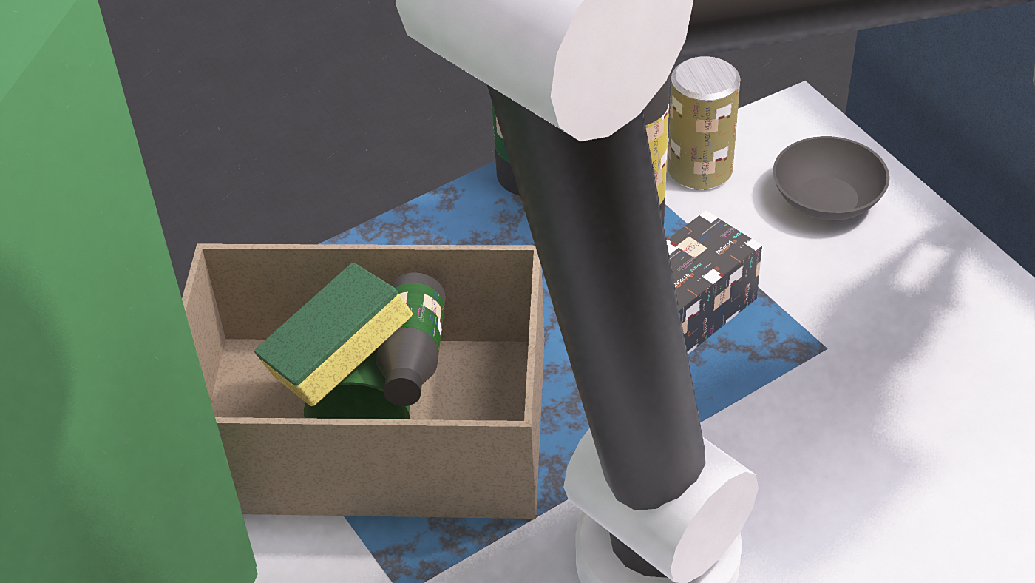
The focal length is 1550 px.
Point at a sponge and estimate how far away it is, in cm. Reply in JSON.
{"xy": [333, 333], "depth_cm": 124.3}
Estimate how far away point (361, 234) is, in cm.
152.2
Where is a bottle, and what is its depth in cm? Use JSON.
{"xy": [412, 339], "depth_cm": 125.5}
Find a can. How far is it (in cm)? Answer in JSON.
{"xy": [703, 122], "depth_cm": 148.1}
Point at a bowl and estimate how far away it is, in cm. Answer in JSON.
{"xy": [830, 177], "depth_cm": 154.9}
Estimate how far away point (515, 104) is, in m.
0.778
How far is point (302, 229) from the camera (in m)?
2.408
